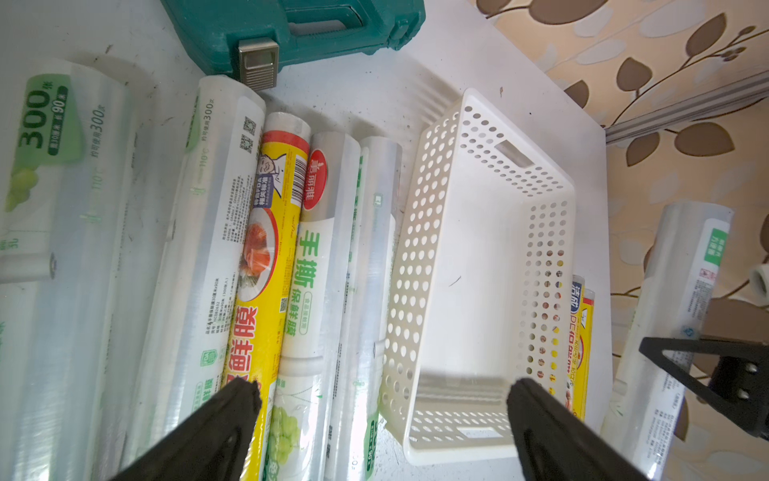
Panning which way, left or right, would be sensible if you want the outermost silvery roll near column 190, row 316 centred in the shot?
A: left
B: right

A

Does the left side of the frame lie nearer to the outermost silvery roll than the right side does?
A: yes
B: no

A

